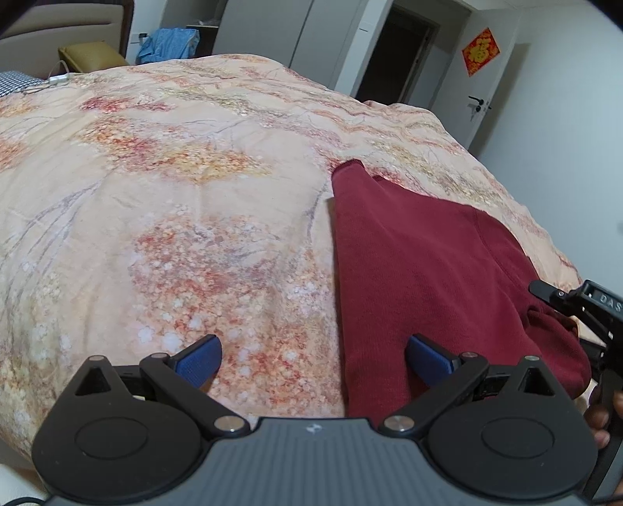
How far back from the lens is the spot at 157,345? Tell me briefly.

13.4 cm, roughly.

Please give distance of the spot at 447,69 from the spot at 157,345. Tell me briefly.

331.0 cm or so.

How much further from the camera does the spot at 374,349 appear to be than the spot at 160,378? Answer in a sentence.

The spot at 374,349 sits 6.8 cm further back.

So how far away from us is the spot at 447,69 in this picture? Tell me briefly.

Looks like 223.2 cm.

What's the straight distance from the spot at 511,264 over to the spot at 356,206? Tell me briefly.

About 18.6 cm.

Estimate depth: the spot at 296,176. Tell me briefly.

Around 33.6 cm.

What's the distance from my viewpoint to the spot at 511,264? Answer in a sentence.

It's roughly 26.1 cm from the lens.

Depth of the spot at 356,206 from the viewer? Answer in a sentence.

Its depth is about 23.5 cm.

